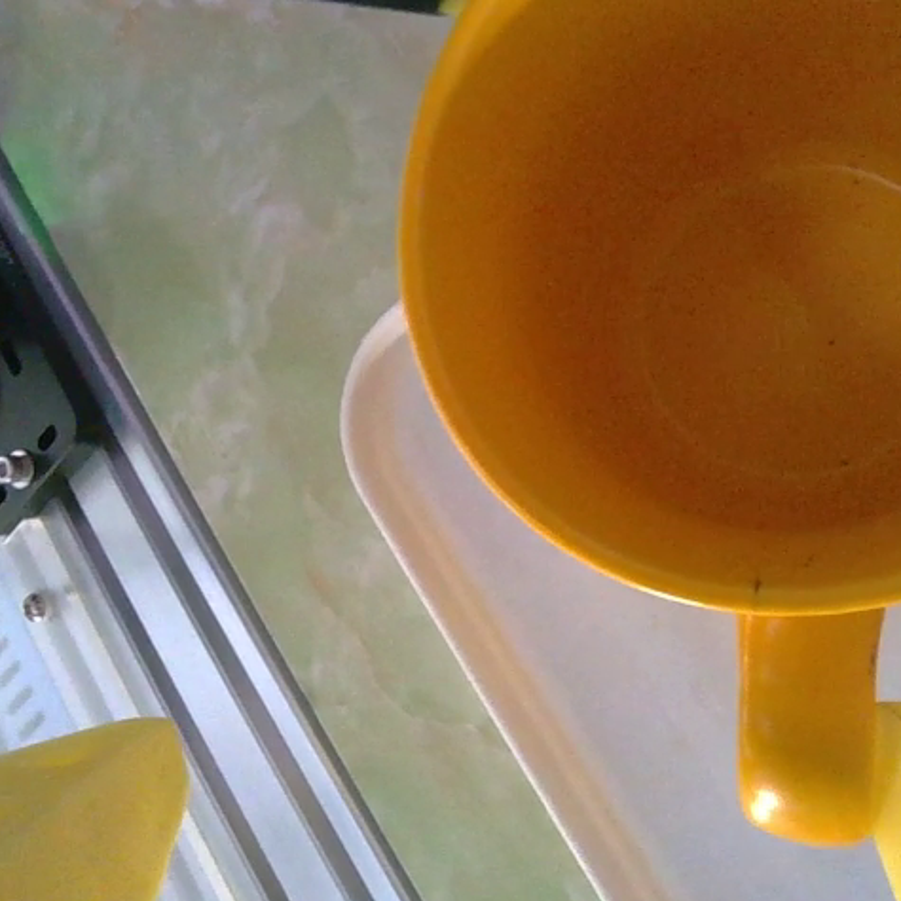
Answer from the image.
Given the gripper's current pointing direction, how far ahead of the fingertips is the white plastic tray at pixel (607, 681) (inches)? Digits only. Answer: 2.8
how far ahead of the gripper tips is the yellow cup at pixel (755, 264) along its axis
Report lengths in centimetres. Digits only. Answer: 8.0
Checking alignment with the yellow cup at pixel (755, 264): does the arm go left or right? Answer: right
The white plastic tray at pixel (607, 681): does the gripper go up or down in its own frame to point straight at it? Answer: down
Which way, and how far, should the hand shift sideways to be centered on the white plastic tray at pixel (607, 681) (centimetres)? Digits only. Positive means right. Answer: +2.3
